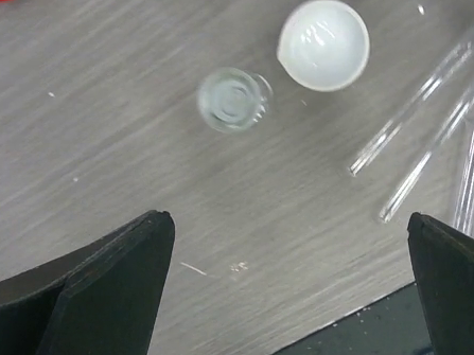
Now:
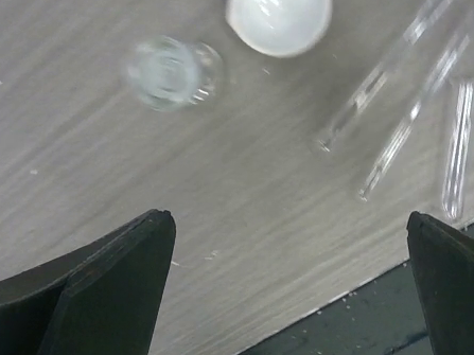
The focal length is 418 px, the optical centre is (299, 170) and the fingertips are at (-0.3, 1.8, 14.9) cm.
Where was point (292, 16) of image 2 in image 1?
[333, 56]
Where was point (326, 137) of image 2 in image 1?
[353, 164]
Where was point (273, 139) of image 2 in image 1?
[305, 163]
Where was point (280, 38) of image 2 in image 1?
[321, 75]
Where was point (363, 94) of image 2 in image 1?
[389, 128]
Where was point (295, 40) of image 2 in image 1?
[334, 78]
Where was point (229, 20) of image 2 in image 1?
[278, 56]
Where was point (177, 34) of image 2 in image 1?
[230, 64]
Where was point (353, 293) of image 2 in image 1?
[367, 307]
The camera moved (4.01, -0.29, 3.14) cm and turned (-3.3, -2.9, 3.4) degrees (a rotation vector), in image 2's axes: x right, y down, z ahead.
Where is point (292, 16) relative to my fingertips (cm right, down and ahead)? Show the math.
In image 1: (333, 56)
Lens distortion: small
Without the rotation = (333, 56) rotated by (3.3, 2.9, -3.4) degrees = (347, 27)
Shift in x = 347 - 292 = 55 px
Pixels from centre = 347 - 299 = 48 px
Depth = (focal length × move right - pixels from centre × move ahead) / shift = (418 × 4.01 - 48 × 3.14) / 55 = (1676.18 - 150.72) / 55 = 1525.46 / 55 = 27.7 cm
Right of the camera = (x - centre x) × depth / focal length = (292 - 299) × 27.7 / 418 = -0.5 cm
Down from the camera = (y - centre y) × depth / focal length = (16 - 170) × 27.7 / 418 = -10.2 cm
Offset = (right, down, depth) - fingertips = (-0.5, -10.2, 27.7) - (-0.3, 1.8, 14.9) = (-0.2, -12.0, 12.8) cm
Between the fingers? no
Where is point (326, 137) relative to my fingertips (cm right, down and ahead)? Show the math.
In image 1: (353, 164)
Lens distortion: small
Without the rotation = (353, 164) rotated by (3.3, 2.9, -3.4) degrees = (374, 136)
Shift in x = 374 - 326 = 48 px
Pixels from centre = 374 - 299 = 75 px
Depth = (focal length × move right - pixels from centre × move ahead) / shift = (418 × 4.01 - 75 × 3.14) / 48 = (1676.18 - 235.5) / 48 = 1440.68 / 48 = 30.0 cm
Right of the camera = (x - centre x) × depth / focal length = (326 - 299) × 30.0 / 418 = 1.9 cm
Down from the camera = (y - centre y) × depth / focal length = (137 - 170) × 30.0 / 418 = -2.4 cm
Offset = (right, down, depth) - fingertips = (1.9, -2.4, 30.0) - (-0.3, 1.8, 14.9) = (2.2, -4.2, 15.1) cm
Between the fingers? no
